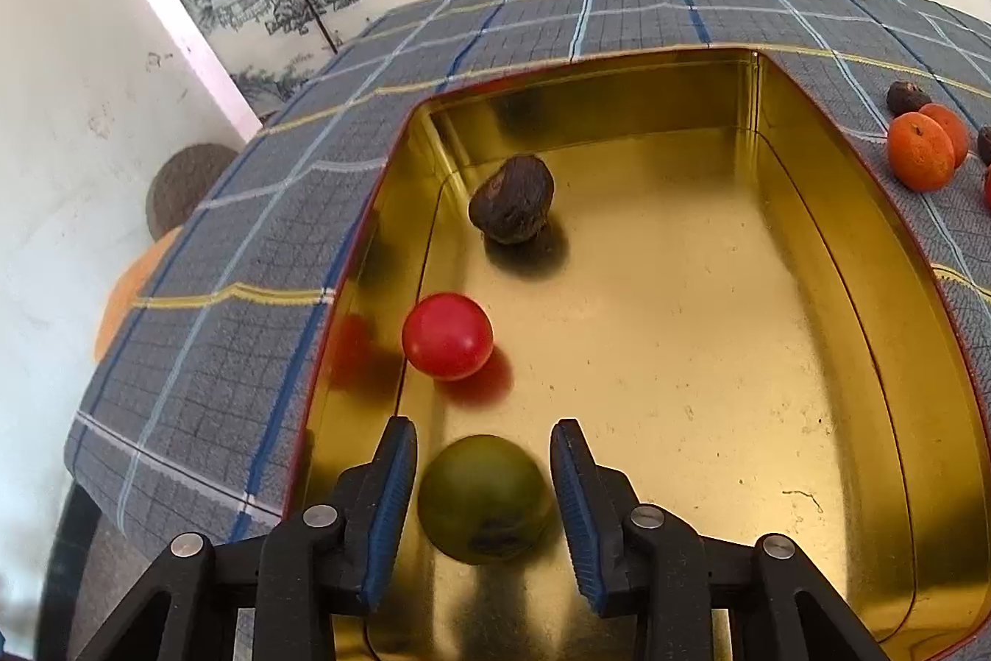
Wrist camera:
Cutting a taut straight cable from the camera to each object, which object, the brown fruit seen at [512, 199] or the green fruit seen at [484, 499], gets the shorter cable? The green fruit.
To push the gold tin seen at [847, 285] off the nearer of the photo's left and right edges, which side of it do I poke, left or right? Left.
